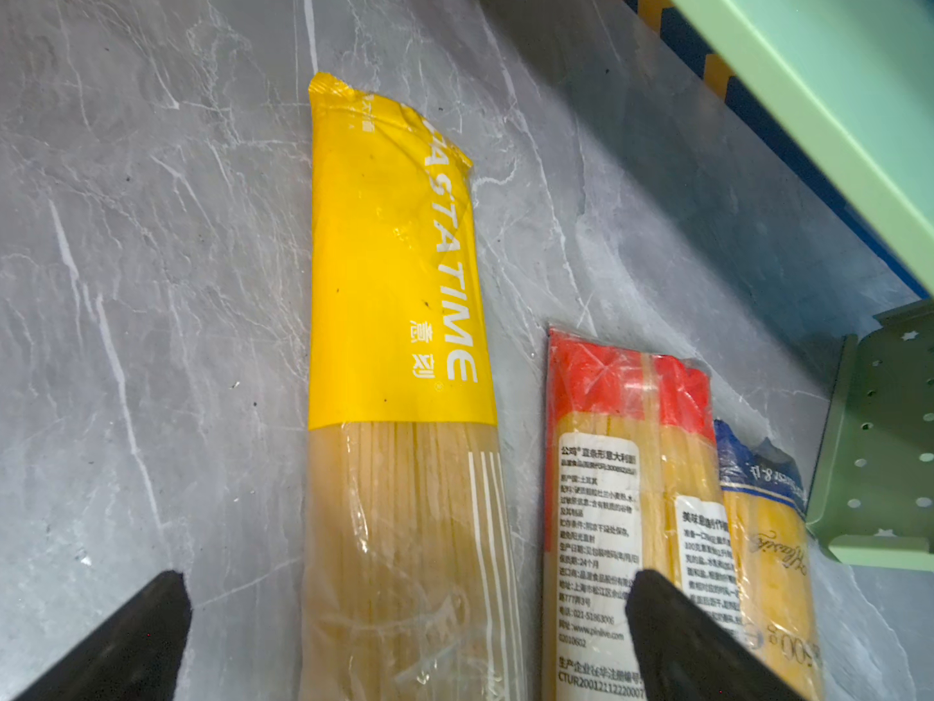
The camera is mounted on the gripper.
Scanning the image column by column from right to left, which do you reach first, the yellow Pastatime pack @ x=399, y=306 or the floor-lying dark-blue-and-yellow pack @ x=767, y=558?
the floor-lying dark-blue-and-yellow pack

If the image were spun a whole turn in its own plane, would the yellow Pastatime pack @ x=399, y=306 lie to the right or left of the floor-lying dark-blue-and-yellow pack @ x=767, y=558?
left

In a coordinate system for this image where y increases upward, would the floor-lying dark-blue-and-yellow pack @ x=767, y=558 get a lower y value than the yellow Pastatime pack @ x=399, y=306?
yes

